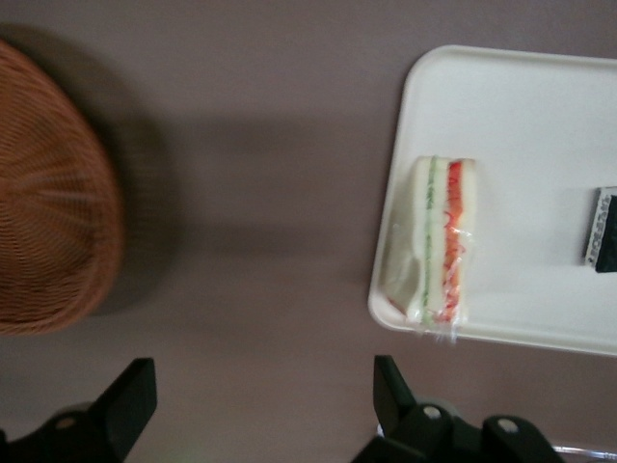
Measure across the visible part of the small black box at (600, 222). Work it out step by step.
Physical size ≈ 7.4 cm
Edge pixels: (600, 188), (600, 272)
Apparent size = 272 − 188 = 84 px
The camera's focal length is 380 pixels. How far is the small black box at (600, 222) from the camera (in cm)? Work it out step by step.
Depth = focal length × physical size ÷ apparent size = 380 × 7.4 ÷ 84 = 33.5 cm
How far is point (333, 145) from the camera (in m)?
0.335
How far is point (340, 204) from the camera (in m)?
0.355
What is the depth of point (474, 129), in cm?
31.7
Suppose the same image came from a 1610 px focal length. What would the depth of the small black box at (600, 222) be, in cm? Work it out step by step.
Depth = focal length × physical size ÷ apparent size = 1610 × 7.4 ÷ 84 = 141.8 cm
